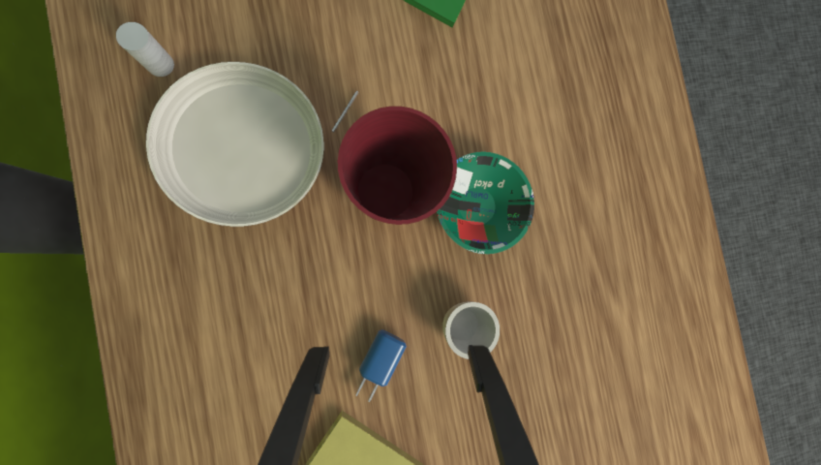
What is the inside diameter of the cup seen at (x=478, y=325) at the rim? 4.2 centimeters
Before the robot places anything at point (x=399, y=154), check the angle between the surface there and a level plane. 83°
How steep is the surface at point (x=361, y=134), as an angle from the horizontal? 83°
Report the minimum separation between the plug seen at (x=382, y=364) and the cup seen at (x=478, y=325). 3.6 centimeters
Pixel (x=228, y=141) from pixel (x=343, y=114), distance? 10.8 centimeters
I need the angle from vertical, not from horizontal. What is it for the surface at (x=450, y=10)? 90°
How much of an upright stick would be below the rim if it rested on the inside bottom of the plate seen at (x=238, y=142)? 1.5 centimeters
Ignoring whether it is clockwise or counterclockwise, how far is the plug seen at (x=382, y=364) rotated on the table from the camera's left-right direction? 62°
